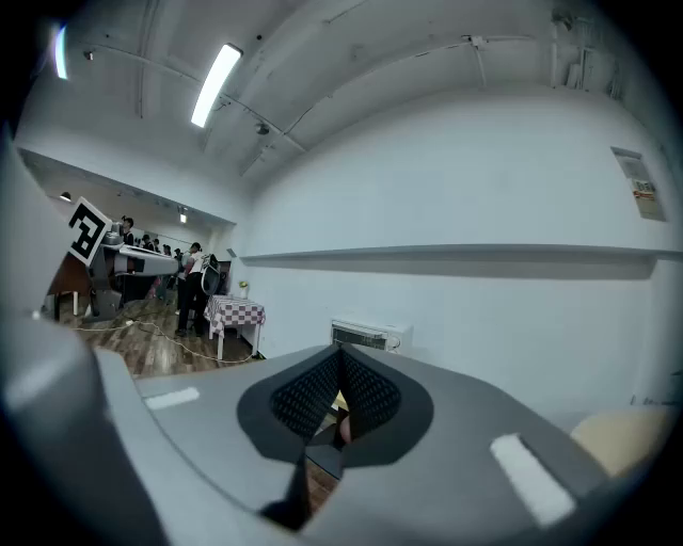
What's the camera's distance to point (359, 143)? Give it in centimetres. 140.4 centimetres.
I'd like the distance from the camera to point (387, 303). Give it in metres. 1.115 metres.
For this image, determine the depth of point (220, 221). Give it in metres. 2.841 metres.
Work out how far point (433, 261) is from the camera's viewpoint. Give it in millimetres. 974 millimetres.
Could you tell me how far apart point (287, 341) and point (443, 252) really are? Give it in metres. 1.774 metres.
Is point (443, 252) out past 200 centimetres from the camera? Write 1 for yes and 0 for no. 0
